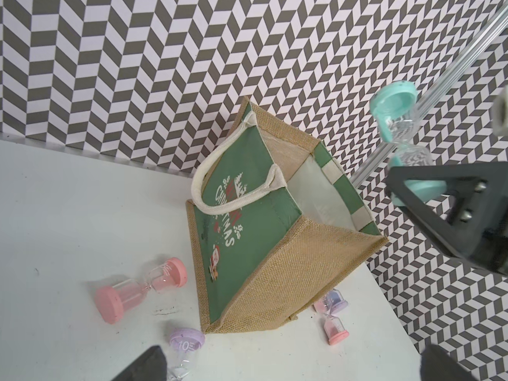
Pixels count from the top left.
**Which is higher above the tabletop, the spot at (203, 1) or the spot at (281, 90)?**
the spot at (203, 1)

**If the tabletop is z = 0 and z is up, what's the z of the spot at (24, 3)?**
174 mm

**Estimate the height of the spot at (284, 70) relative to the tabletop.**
265 mm

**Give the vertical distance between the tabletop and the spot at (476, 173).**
367 mm

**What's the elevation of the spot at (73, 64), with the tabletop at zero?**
126 mm

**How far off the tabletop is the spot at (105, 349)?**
0 mm

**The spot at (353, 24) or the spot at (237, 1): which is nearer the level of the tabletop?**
the spot at (237, 1)

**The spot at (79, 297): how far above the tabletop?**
0 mm

